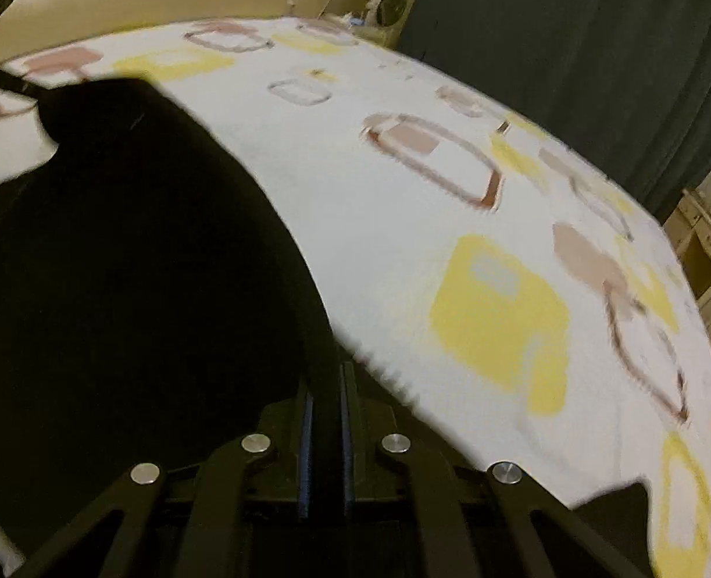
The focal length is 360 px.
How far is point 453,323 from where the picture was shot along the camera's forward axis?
0.326 metres

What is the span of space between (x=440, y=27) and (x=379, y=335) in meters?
2.836

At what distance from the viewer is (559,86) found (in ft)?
6.535

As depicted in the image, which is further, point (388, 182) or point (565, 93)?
point (565, 93)

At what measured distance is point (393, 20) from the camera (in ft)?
6.920

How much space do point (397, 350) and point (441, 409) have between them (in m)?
0.059

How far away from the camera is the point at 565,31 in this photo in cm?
173.2

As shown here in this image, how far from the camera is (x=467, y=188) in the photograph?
0.532m

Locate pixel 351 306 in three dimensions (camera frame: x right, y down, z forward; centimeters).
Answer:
(-0.3, 1.4, 29.8)

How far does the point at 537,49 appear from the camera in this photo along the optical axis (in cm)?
191.6

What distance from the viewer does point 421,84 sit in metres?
0.967

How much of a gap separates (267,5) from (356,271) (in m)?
1.392

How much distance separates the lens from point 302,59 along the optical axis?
78.8cm

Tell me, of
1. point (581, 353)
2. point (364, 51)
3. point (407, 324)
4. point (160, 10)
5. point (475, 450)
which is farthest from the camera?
point (364, 51)

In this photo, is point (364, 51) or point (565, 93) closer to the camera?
point (364, 51)

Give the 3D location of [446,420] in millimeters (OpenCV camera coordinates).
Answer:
(71, 100, 255)

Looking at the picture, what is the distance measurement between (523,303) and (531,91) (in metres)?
2.520

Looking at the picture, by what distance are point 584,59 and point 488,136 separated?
209.2cm

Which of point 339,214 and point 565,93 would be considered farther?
point 565,93

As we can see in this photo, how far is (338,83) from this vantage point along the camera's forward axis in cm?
70.7

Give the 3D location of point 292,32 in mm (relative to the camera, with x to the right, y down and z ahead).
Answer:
(-207, -915, 1020)

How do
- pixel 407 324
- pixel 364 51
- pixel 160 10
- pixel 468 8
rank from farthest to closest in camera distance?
pixel 468 8 → pixel 364 51 → pixel 160 10 → pixel 407 324
